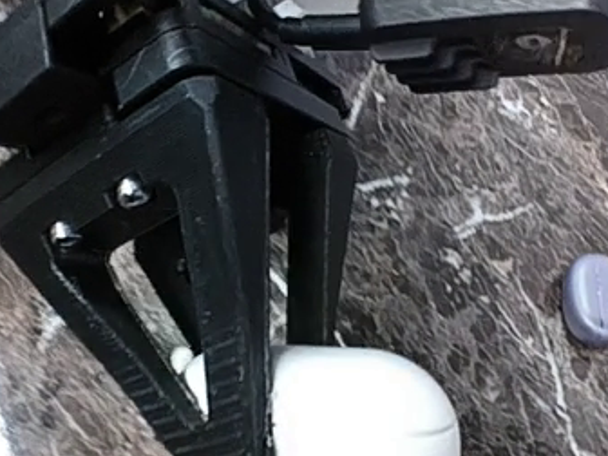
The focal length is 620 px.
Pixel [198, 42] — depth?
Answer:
Maybe 10.9cm.
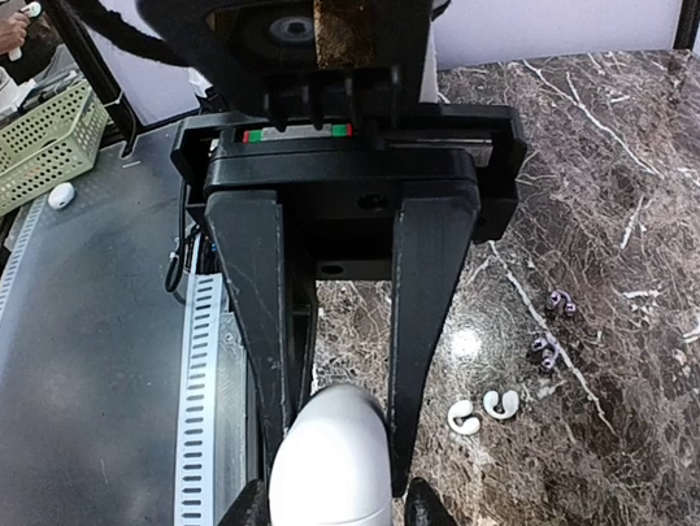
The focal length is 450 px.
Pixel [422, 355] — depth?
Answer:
Maybe 10.2cm.
